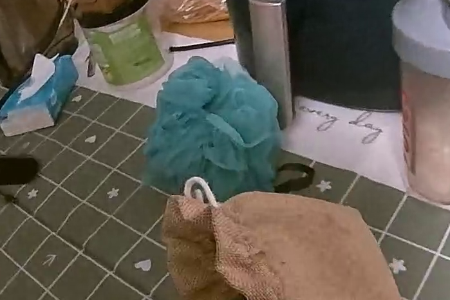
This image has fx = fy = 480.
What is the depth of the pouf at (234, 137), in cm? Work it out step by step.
Actual span ≈ 10.9 cm
Edges: (154, 117), (281, 149)
Apparent span = √((281 − 154)² + (149 − 117)²) = 131 px
Distance = focal length × actual span / apparent span = 480 × 10.9 / 131 = 39.9 cm
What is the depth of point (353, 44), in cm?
40.5
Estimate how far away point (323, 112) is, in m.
0.482
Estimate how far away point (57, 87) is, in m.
0.572
